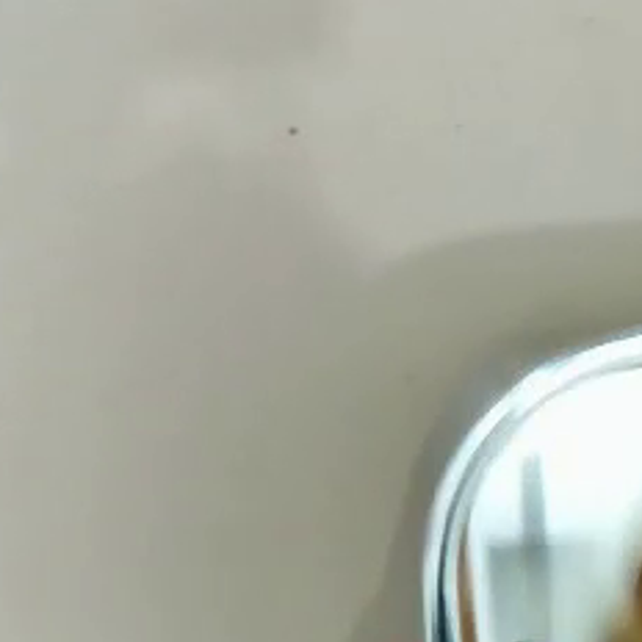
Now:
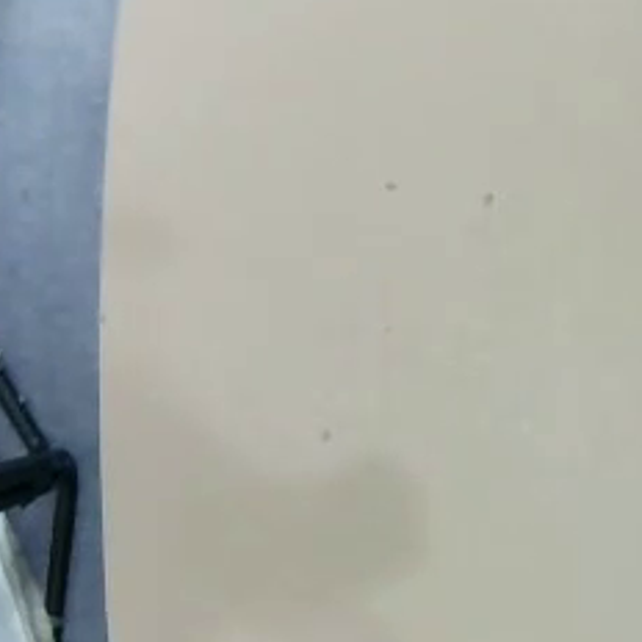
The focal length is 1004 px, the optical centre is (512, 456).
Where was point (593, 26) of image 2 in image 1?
out of view
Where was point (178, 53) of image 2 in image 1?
out of view
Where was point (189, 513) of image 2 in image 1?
out of view
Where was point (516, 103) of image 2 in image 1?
out of view
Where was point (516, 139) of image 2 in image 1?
out of view
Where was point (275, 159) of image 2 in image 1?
out of view
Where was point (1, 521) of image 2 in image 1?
out of view
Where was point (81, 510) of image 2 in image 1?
out of view
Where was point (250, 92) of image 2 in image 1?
out of view
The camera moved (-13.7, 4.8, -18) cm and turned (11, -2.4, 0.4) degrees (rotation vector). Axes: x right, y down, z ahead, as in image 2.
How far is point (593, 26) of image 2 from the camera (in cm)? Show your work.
Same point in image 1: out of view, so can't triangulate
Depth by eye ≈ 33.0 cm
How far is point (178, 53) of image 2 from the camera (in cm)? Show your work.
Same point in image 1: out of view, so can't triangulate
Depth by eye ≈ 31.1 cm
